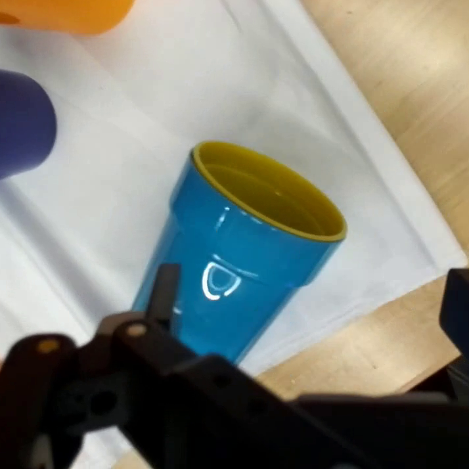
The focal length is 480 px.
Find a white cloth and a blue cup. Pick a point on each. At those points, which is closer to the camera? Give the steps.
White cloth: at (121, 127), depth ≈ 30.3 cm
Blue cup: at (237, 259), depth ≈ 20.5 cm
Depths: 20.5 < 30.3
Answer: blue cup
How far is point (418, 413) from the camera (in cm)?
9.0
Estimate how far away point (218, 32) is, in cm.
27.4
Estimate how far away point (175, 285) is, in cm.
13.9
